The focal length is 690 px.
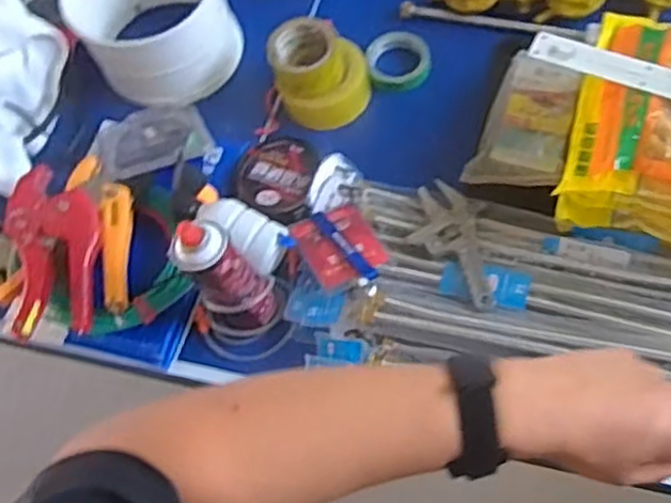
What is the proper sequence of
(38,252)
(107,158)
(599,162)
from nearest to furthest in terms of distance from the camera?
(599,162)
(38,252)
(107,158)

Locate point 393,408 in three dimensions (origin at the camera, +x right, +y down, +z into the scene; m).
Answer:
(0.033, 0.086, 0.365)

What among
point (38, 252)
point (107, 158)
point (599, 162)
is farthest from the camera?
point (107, 158)

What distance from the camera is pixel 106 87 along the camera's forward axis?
45.71 inches

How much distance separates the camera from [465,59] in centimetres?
106.8

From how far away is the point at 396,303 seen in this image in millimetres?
848

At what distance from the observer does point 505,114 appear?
964 millimetres

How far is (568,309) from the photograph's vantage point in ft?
2.662

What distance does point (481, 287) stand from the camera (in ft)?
2.770

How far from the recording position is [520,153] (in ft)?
3.041

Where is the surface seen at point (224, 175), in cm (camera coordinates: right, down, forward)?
(-13.8, -9.2, 102.2)

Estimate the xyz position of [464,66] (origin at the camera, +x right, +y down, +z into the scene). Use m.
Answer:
(0.200, -0.261, 1.066)

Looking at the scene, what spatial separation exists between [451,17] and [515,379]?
84.1cm

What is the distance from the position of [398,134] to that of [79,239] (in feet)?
1.498

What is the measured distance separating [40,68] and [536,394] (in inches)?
36.94

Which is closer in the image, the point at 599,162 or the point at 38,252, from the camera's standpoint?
the point at 599,162

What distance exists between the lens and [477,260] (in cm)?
86.9

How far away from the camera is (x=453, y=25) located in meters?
1.097

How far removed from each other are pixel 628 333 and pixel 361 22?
2.376 feet

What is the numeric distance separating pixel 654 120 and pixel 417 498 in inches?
47.02

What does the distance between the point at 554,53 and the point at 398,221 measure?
276 mm
